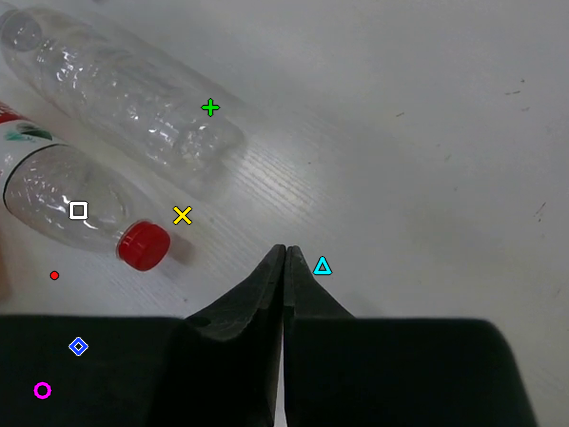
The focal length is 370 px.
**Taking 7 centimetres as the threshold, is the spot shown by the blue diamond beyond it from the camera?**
Nope

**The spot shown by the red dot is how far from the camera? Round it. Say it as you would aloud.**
Thirty centimetres

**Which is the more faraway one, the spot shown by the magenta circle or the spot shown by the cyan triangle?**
The spot shown by the cyan triangle

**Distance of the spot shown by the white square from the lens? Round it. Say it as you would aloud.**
Twenty-six centimetres

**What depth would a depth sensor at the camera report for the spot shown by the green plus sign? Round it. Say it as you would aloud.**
Thirty centimetres

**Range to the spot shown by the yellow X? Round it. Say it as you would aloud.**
Twenty-nine centimetres

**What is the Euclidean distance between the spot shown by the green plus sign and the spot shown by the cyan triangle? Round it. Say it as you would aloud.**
Fifteen centimetres

